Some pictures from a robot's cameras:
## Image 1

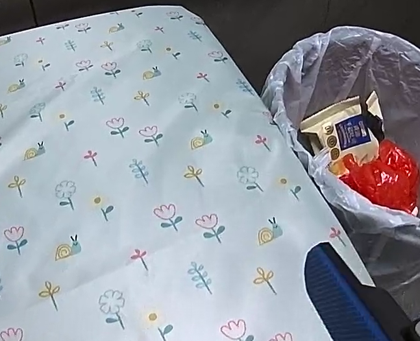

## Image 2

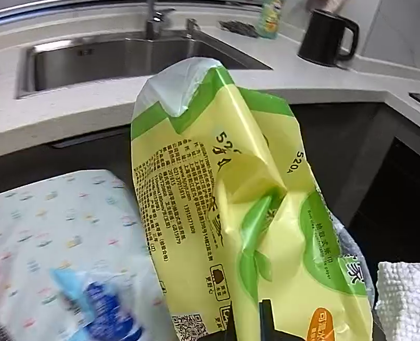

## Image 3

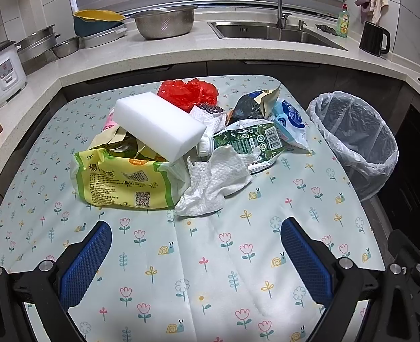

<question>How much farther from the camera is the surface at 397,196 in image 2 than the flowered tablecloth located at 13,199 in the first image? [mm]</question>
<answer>637</answer>
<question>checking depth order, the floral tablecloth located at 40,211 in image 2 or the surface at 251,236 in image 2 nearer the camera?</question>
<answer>surface at 251,236 in image 2</answer>
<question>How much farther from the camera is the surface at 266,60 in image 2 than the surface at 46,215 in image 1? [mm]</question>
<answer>542</answer>
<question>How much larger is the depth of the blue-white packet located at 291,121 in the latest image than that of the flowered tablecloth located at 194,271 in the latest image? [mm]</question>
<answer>108</answer>
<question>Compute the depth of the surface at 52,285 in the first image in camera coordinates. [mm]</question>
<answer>240</answer>
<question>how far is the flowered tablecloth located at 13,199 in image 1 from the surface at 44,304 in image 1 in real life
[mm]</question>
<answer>92</answer>
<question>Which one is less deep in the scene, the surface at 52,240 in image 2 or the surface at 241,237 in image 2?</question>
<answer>surface at 241,237 in image 2</answer>
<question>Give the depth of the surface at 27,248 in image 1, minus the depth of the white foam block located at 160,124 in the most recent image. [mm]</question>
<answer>36</answer>
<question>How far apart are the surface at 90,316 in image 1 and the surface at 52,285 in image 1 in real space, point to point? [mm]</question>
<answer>34</answer>
